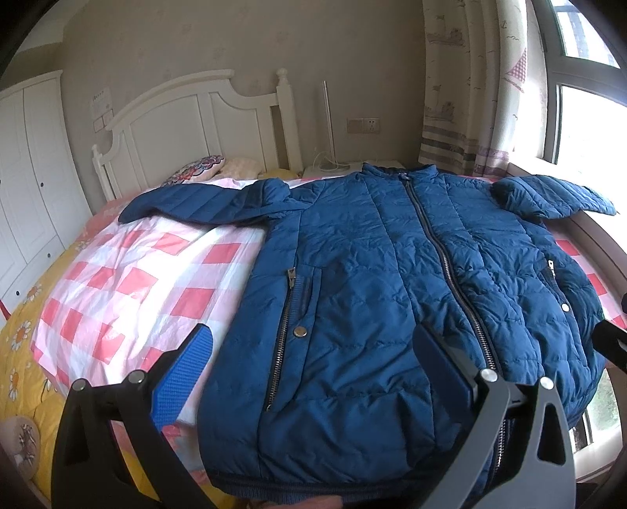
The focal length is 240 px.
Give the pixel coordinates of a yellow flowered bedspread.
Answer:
[24, 337]

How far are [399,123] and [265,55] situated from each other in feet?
2.57

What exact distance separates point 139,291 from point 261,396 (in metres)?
0.25

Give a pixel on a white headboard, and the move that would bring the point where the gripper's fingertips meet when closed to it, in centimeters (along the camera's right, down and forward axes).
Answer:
(188,118), offset (-68.4, -80.2, 91.0)

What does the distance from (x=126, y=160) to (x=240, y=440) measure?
5.731 feet

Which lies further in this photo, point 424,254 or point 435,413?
point 424,254

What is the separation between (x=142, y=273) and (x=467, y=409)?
405 mm

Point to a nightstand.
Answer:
[354,167]

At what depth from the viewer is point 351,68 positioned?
0.91 metres

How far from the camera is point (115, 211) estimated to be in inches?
40.03

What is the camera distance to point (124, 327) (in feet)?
0.78

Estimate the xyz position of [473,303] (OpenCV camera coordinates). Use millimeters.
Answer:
(163, 47, 203)

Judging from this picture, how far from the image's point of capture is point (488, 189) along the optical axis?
0.44m

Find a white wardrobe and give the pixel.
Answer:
(28, 176)

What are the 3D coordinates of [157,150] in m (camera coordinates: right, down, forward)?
(-0.940, -0.649, 1.137)

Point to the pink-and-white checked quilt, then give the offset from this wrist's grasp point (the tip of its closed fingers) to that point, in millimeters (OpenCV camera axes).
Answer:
(129, 282), offset (-278, 4, 158)

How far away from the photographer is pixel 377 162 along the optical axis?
1.16 m

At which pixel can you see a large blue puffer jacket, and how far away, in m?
(372, 255), 0.303 m

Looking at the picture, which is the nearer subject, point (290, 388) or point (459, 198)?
point (290, 388)

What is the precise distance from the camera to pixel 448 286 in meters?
0.24

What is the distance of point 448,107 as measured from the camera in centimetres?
73.2

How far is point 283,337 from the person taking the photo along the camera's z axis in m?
0.22

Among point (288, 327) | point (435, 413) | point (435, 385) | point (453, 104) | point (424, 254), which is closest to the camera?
point (435, 385)
